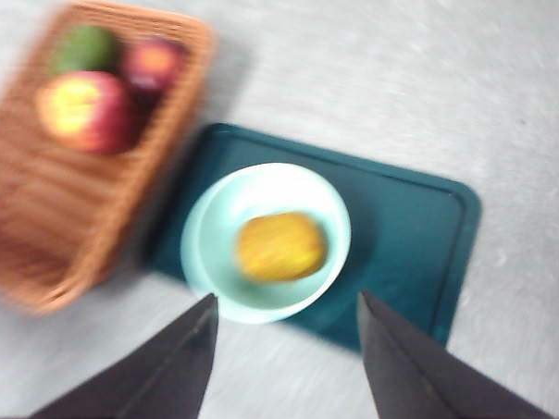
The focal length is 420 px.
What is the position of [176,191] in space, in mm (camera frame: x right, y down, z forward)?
(-99, -17, 401)

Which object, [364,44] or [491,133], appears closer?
[491,133]

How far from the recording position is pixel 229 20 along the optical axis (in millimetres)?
468

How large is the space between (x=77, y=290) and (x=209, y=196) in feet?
0.401

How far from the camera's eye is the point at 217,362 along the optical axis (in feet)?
1.120

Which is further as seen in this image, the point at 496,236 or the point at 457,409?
the point at 496,236

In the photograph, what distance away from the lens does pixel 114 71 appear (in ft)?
1.340

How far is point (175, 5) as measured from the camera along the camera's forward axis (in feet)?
1.626

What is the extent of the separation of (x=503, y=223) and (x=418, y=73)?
0.162 meters

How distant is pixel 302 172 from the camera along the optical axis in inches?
13.19

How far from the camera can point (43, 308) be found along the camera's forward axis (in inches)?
12.60

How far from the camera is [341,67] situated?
16.47 inches

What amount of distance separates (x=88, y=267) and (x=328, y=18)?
338 mm

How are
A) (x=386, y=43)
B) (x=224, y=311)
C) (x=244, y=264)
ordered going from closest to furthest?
(x=244, y=264), (x=224, y=311), (x=386, y=43)

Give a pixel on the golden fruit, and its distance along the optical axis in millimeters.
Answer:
[86, 51], 396 millimeters

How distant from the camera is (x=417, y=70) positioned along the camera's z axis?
39.9cm

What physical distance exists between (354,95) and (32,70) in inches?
12.62

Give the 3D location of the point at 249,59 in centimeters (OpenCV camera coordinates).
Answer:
(-3.2, -16.0, 44.4)
